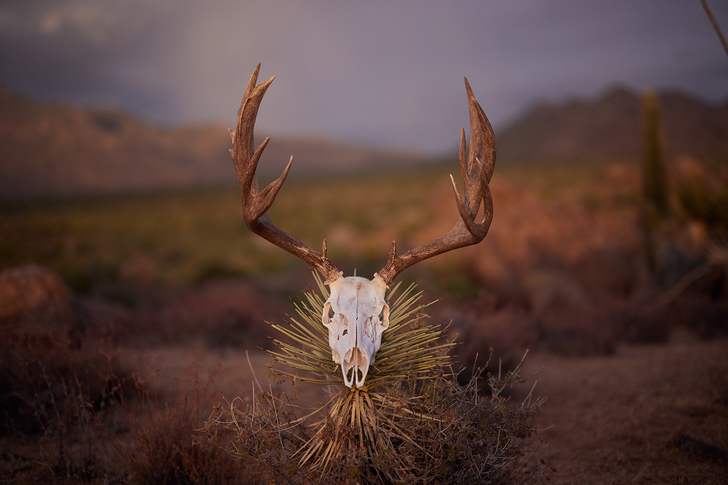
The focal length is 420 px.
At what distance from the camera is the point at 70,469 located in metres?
3.66

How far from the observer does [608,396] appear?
543 cm

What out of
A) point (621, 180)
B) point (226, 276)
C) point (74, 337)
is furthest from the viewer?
point (621, 180)

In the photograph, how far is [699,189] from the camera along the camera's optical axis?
980 centimetres

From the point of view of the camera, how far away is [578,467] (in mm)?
3805

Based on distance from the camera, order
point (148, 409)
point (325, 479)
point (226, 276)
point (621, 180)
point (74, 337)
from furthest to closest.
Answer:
point (621, 180) > point (226, 276) > point (74, 337) > point (148, 409) > point (325, 479)

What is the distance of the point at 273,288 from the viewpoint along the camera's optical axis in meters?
13.8

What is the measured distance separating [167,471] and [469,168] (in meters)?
3.37

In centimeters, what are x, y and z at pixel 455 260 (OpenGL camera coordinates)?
(302, -60, -1391)

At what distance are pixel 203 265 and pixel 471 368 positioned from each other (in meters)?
15.8

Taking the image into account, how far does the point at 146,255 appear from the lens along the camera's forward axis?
83.4 feet

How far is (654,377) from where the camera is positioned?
5922 millimetres

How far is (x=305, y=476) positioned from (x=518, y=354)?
4.48 meters

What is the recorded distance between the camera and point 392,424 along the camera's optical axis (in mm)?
2826

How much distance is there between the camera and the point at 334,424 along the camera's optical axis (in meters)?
2.82

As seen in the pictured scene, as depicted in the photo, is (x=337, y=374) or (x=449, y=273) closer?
(x=337, y=374)

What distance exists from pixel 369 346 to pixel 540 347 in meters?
6.46

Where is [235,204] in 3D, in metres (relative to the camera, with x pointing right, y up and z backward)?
(-13.24, 3.93, -43.69)

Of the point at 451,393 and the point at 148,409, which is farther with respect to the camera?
the point at 148,409

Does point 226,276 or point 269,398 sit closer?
point 269,398

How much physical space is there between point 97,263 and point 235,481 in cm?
1939

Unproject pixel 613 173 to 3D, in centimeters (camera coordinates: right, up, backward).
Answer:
(1939, 534, -3297)

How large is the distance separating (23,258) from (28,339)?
2244cm
